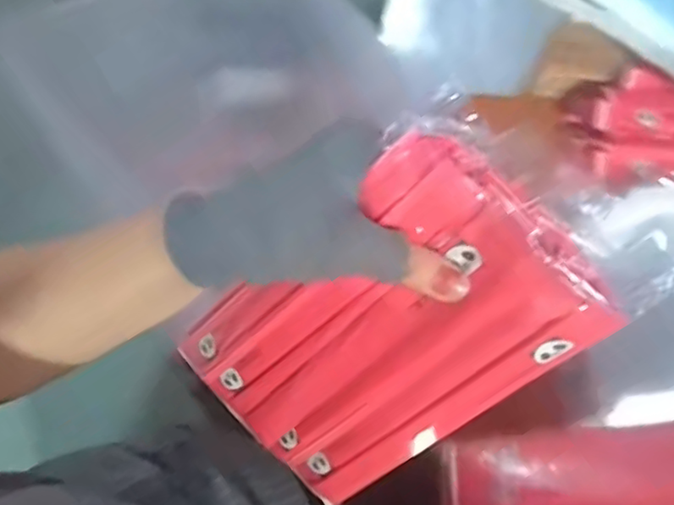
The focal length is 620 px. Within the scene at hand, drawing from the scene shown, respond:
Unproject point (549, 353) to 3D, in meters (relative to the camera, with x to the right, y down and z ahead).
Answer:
(0.099, 0.048, 0.288)

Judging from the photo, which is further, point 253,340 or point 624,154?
point 624,154

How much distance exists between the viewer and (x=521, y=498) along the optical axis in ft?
1.187

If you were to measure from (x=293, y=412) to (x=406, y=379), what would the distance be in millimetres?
85

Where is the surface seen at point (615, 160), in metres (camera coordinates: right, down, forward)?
(0.242, -0.079, 0.546)

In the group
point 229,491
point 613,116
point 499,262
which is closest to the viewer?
point 499,262

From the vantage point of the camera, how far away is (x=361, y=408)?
34.8cm

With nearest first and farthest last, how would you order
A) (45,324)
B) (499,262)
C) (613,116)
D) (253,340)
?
(499,262) < (45,324) < (253,340) < (613,116)

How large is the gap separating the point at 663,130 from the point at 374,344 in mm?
360

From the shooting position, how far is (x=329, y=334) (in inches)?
13.35

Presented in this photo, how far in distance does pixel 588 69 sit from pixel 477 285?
0.358 metres

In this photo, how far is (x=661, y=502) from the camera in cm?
32.9

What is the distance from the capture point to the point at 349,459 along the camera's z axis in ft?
1.238

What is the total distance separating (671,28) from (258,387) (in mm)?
386

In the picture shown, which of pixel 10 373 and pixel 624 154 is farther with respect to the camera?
pixel 624 154

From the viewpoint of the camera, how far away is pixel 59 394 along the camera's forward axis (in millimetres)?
933

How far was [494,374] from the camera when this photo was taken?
302 millimetres

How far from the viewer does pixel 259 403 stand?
38.9 centimetres

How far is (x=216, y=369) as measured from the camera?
391mm

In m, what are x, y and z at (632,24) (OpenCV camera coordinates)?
(0.217, -0.166, 0.466)

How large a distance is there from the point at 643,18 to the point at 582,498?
13.38 inches

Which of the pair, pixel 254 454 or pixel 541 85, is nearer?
pixel 254 454

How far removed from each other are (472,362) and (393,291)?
0.052m
